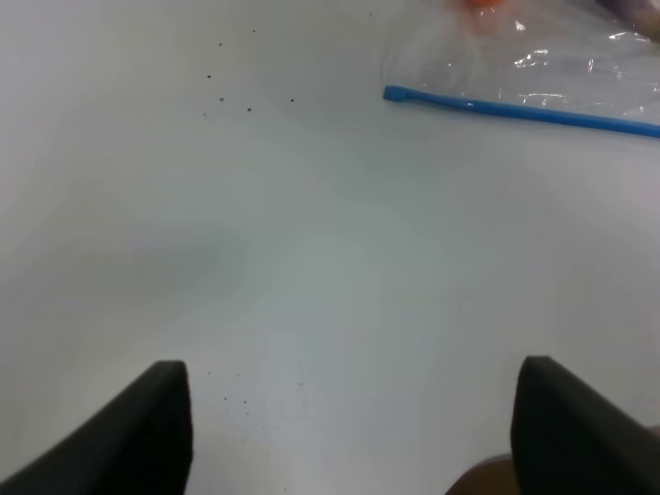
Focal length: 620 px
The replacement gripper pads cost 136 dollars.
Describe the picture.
A wrist camera looks down at a pale, speckled surface with a blue-edged clear plastic bag at the top right, two dark gripper fingers at the bottom and part of a brown curved object in the lower right corner.
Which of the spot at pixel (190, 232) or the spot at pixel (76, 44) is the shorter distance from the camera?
The spot at pixel (190, 232).
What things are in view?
Clear plastic bag with a blue strip, pale surface, dark gripper fingers, brown curved object
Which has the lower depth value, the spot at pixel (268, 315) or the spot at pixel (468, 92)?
The spot at pixel (268, 315).
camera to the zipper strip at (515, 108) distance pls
46.7 centimeters.
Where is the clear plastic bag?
The clear plastic bag is on the pale surface.
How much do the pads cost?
136 dollars
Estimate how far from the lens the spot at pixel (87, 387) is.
34.2 centimeters.
